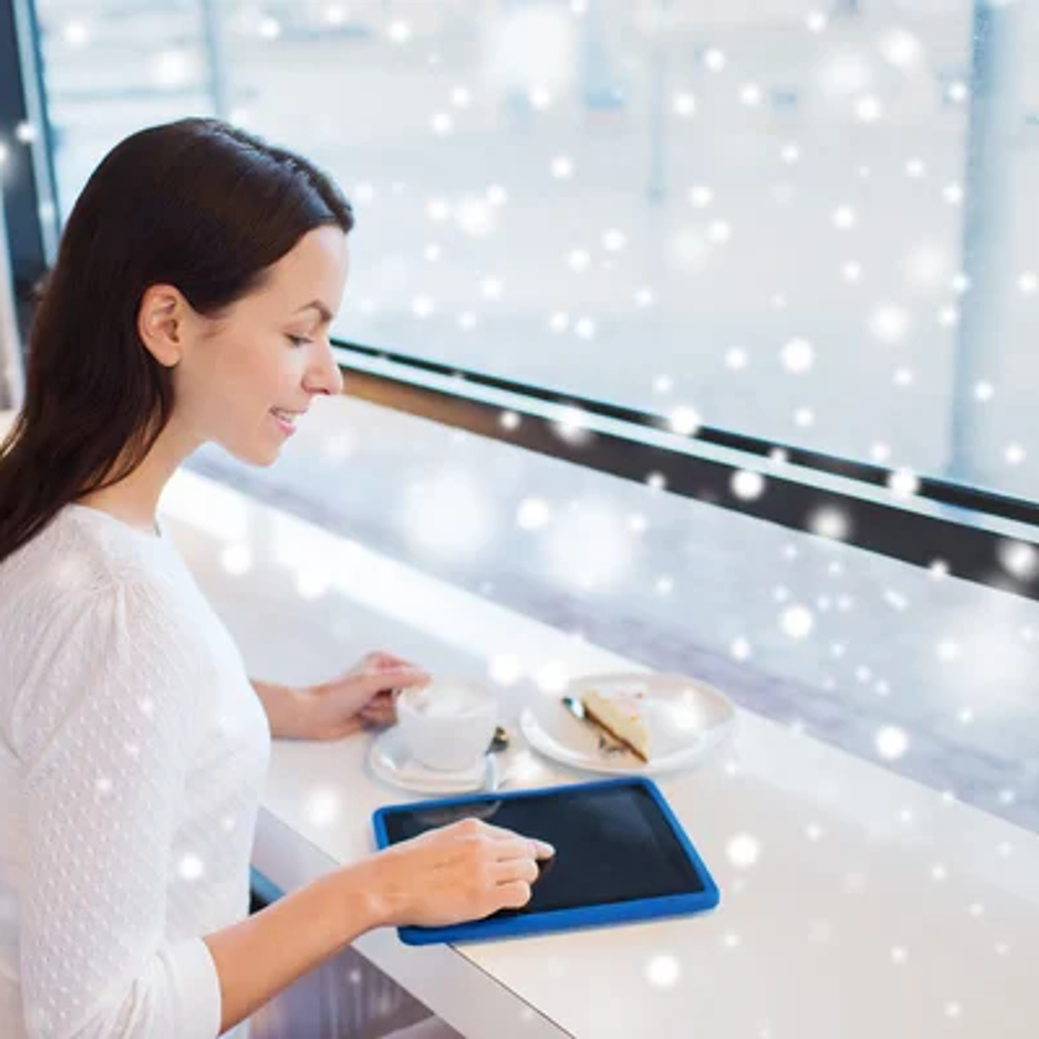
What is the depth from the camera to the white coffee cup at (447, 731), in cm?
114.6
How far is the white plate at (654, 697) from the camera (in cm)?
122.5
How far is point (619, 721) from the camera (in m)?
1.203
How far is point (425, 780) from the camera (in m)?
1.151
